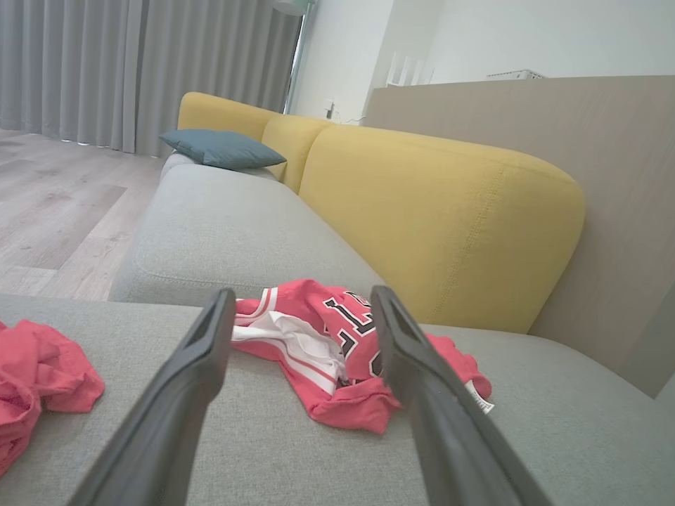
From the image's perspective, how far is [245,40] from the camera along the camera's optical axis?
3.22 m

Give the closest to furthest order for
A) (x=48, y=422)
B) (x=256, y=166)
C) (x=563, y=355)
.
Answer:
(x=48, y=422) < (x=563, y=355) < (x=256, y=166)

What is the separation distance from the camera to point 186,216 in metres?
0.76

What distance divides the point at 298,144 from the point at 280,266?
123.5cm

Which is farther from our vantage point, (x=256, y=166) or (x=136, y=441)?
(x=256, y=166)

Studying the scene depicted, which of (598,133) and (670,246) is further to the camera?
(598,133)

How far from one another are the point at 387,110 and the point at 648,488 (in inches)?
63.43

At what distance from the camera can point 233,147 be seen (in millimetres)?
1642

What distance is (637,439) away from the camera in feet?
1.38

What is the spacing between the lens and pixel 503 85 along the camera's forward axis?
3.511 feet

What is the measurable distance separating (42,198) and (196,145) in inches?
32.45

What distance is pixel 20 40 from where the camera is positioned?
8.407ft

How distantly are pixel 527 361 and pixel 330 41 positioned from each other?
265.5 centimetres

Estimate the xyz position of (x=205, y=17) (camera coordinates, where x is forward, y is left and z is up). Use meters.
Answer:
(3.025, 1.182, 2.129)

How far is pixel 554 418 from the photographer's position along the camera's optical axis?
407 millimetres

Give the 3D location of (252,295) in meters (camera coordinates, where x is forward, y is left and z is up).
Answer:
(0.609, 0.153, -0.077)

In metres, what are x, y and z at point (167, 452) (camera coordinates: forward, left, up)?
(0.057, 0.030, -0.036)

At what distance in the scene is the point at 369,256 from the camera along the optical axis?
0.96 m

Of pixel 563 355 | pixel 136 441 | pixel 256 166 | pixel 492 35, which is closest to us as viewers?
pixel 136 441

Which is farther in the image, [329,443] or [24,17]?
[24,17]

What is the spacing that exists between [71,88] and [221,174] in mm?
2664

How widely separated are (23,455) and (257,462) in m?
0.15

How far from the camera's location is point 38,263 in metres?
1.02
